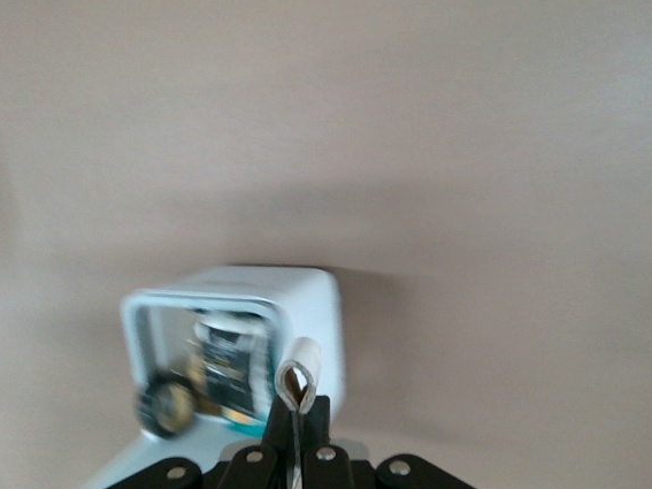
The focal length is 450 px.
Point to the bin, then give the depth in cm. (311, 308), 36 cm
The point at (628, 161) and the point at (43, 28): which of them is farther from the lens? the point at (43, 28)
